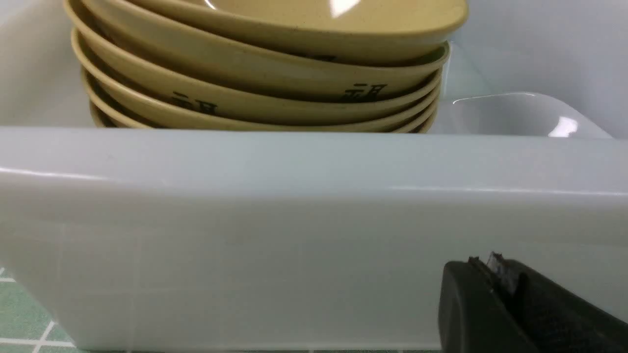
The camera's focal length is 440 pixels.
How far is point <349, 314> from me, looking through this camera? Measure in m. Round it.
0.19
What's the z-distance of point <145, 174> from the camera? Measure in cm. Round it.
12
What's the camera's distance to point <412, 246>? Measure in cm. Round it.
14
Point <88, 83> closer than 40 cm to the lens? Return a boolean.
True
